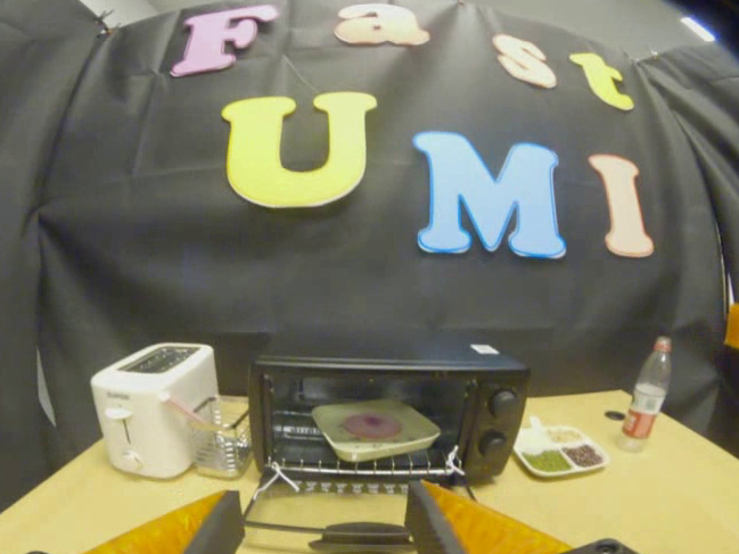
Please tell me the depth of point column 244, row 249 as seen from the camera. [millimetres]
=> That's 724 mm.
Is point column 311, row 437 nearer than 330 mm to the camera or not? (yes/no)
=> No
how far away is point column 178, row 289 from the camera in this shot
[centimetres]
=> The camera is 70.8 cm from point column 178, row 289.
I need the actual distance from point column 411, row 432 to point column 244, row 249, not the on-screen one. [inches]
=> Around 20.6 in.
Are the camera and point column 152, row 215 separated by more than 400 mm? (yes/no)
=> Yes
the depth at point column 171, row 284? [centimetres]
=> It's about 70.7 cm away.
